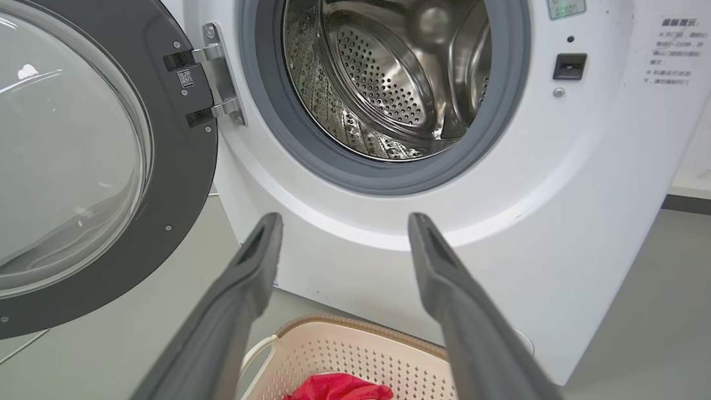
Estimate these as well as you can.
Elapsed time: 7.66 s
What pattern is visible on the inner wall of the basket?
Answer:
Rows of small holes
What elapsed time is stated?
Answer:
The stated elapsed time is 7.66 s.
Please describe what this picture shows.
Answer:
The picture shows a white front-loading washing machine with its round door open, a basket containing a red item on the floor before it, and two gripper fingers in the foreground.
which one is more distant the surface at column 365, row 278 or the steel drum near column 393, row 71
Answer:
The steel drum near column 393, row 71 sits farther back.
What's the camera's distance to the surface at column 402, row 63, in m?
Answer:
It's about 0.713 m away.
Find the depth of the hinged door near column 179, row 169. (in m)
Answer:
0.429 m or so.
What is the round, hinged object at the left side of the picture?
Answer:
An open washing machine door
